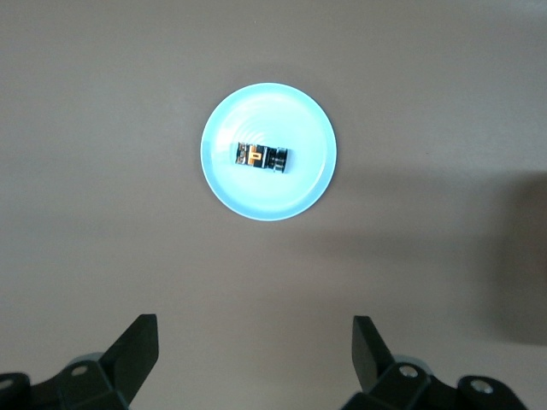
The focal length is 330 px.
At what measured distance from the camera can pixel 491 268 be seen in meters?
0.477

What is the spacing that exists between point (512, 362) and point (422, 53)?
47.3 centimetres

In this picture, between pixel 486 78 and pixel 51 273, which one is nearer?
pixel 486 78

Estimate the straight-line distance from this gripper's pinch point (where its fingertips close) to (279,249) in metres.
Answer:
0.326

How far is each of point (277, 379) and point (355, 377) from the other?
12.2 cm

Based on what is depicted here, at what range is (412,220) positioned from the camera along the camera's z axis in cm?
47.2

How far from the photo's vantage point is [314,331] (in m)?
0.508

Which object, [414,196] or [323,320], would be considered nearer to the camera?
[414,196]

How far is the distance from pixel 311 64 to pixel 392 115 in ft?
0.429

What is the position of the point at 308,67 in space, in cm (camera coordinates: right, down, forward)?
(4.4, -19.1, 44.7)

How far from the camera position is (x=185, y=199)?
0.486 meters

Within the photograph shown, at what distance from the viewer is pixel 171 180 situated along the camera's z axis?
0.483 metres

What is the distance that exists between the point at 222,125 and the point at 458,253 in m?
0.383

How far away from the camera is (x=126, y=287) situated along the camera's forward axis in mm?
513

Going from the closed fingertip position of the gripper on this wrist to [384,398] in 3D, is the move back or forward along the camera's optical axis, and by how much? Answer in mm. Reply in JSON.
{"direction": "back", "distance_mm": 77}

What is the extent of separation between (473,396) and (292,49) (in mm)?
444

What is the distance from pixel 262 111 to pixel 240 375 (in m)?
0.408

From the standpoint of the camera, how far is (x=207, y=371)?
1.735 ft

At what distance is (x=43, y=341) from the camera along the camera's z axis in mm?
537

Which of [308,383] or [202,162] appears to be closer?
[202,162]

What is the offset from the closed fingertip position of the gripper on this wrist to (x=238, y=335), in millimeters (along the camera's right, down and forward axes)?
(-49, 135, 351)

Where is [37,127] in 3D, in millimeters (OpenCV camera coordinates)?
(-350, -119, 481)

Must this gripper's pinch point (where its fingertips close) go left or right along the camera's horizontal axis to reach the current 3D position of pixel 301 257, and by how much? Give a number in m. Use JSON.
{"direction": "right", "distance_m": 0.047}

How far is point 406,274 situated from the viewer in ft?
1.592

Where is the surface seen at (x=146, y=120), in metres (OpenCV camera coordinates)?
(-0.185, -0.125, 0.471)
